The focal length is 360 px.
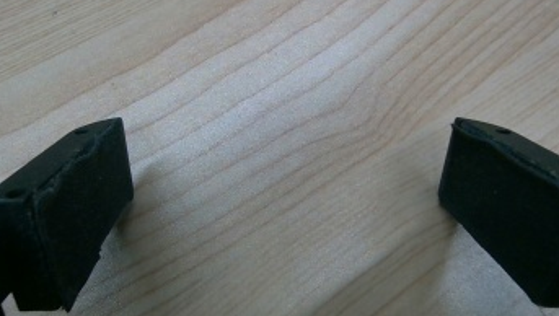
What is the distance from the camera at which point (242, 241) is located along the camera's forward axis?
9.5cm

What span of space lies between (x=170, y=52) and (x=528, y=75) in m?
0.119

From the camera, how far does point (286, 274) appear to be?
3.63 inches

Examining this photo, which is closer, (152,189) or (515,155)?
(515,155)

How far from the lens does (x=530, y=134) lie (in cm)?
11.1

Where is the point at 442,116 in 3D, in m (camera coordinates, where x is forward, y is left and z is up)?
(0.112, -0.051, 0.013)

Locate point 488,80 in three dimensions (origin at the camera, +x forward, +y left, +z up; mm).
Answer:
(118, -68, 25)

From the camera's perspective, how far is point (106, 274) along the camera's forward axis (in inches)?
3.52

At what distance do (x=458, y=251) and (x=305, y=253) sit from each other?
4.1cm

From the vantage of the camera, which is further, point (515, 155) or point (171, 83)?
point (171, 83)

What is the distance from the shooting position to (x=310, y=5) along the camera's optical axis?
4.94 inches

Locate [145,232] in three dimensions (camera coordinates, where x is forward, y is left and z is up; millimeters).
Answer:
(94, 36, -20)

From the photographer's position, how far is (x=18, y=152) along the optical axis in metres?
0.100

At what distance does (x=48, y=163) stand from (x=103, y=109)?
0.144ft

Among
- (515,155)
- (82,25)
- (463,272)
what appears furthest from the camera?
(82,25)

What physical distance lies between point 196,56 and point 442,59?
0.082 metres

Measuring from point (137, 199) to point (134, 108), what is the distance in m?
0.029

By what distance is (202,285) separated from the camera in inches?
3.55

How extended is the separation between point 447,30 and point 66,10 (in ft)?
0.441

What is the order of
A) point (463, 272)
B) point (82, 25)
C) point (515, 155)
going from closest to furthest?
point (515, 155)
point (463, 272)
point (82, 25)

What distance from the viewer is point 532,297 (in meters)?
0.070

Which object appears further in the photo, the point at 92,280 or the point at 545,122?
the point at 545,122

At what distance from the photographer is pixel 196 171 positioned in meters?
0.101
